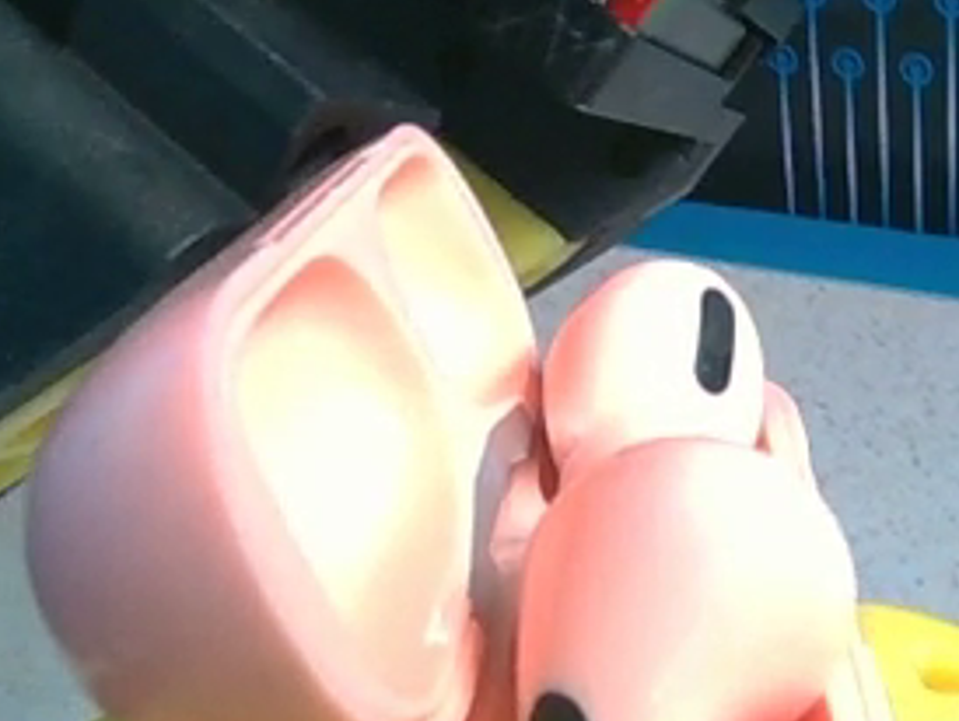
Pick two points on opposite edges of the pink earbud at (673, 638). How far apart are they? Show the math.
Physical span ≈ 1.5 cm
Edge pixels: (519, 638), (855, 638)
Span in pixels = 855 - 519 = 336 px
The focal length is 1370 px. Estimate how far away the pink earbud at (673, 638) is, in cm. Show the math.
Distance = focal length × physical span / span in pixels = 1370 × 1.5 / 336 = 6.1 cm
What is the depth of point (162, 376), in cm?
5.2
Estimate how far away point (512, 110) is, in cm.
17.0
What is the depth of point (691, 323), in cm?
7.7
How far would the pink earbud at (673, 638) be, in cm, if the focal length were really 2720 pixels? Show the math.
Distance = focal length × physical span / span in pixels = 2720 × 1.5 / 336 = 12.1 cm
